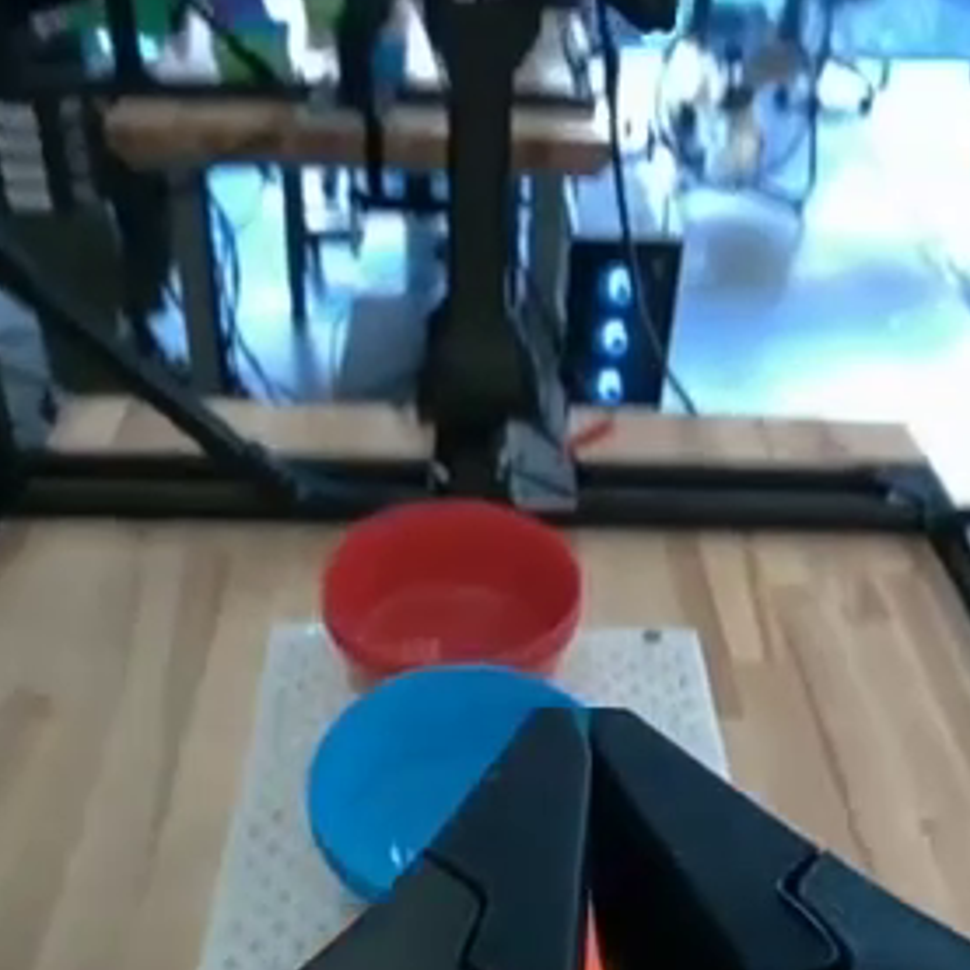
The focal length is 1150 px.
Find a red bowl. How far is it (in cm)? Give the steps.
Location: (449, 579)
Edges: (323, 590), (578, 584)
Size in pixels = sqrt((578 - 323)^2 + (590 - 584)^2) = 255 px
True size: about 12.0 cm
Distance = focal length * true size / size in pixels = 1150 * 12.0 / 255 = 54.1 cm
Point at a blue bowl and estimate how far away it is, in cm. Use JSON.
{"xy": [418, 737], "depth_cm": 47.3}
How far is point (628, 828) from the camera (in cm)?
8.7
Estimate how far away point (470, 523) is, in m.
0.565
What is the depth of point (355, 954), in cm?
6.3
